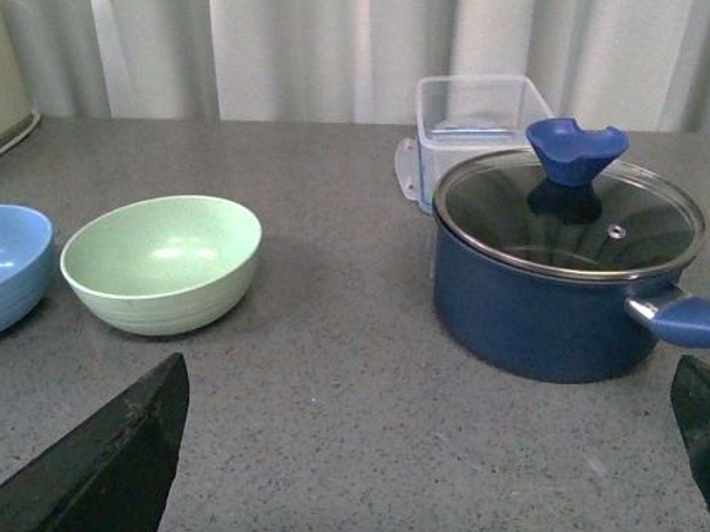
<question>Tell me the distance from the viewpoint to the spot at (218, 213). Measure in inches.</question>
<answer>In this image, the depth of the spot at (218, 213) is roughly 18.4 inches.</answer>
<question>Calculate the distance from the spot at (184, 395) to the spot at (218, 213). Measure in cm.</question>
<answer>The distance separating the spot at (184, 395) and the spot at (218, 213) is roughly 38.0 centimeters.</answer>
